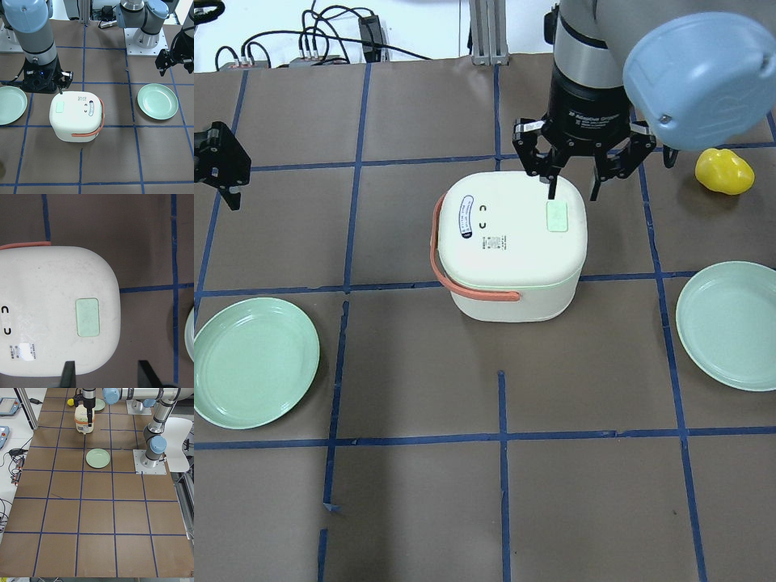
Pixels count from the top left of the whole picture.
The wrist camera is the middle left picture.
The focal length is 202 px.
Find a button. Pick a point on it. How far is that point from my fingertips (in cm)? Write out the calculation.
Where the fingertips would meet: at (106, 373), depth: about 16.0 cm
Button: at (87, 317), depth: about 22.6 cm
Forward = object depth - fingertip depth = 22.6 - 16.0 = 6.6 cm
Right of the fingertips: about -1.7 cm
Down from the fingertips: about -3.7 cm
Straight-line distance = sqrt(forward^2 + right^2 + down^2) = sqrt(6.6^2 + (-1.7)^2 + (-3.7)^2) = 7.8 cm
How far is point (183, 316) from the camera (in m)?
0.411
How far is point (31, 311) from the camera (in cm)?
22.7
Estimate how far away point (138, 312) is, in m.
0.412
